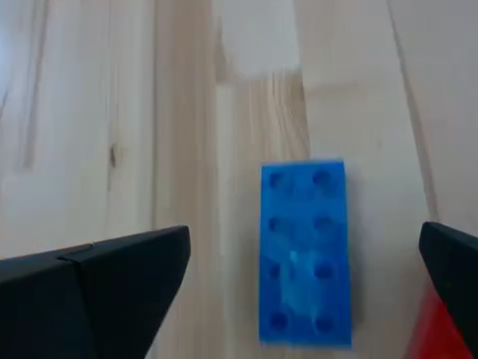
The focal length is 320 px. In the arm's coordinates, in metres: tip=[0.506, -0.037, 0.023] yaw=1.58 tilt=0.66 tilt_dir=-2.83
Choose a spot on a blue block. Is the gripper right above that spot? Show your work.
Blue block: pixel (303, 248)
Going straight down, the gripper lands at: (306, 239)
Gap right in the picture ≈ -0.001 m
Gap up in the picture ≈ -0.003 m
Picture right, in the arm's axes = (cos(yaw), sin(yaw)) = (cos(1.58), sin(1.58)) = (-0.009, 1.000)
Picture up, in the arm's axes = (-sin(yaw), cos(yaw)) = (-1.000, -0.009)
Move = gap right × picture right + gap up × picture up = -0.001 × (-0.009, 1.000) + (-0.003) × (-1.000, -0.009) = (0.003, -0.001) m
Goal = tip + move = (0.506, -0.037) + (0.003, -0.001) = (0.509, -0.038) m
Distance to move = √(0.003² + (-0.001)²) = 0.003 m
Lined up (within 0.02 m)? 0.003 < 0.02, so yes
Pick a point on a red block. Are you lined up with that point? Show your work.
Red block: pixel (440, 324)
Going straight down, the gripper lands at: (306, 239)
Gap right in the picture ≈ 0.045 m
Gap up in the picture ≈ -0.029 m
Picture right, in the arm's axes = (cos(yaw), sin(yaw)) = (cos(1.58), sin(1.58)) = (-0.009, 1.000)
Picture up, in the arm's axes = (-sin(yaw), cos(yaw)) = (-1.000, -0.009)
Move = gap right × picture right + gap up × picture up = 0.045 × (-0.009, 1.000) + (-0.029) × (-1.000, -0.009) = (0.029, 0.045) m
Goal = tip + move = (0.506, -0.037) + (0.029, 0.045) = (0.535, 0.008) m
Distance to move = √(0.029² + 0.045²) = 0.054 m
Lined up (within 0.02 m)? 0.054 ≥ 0.02, so no
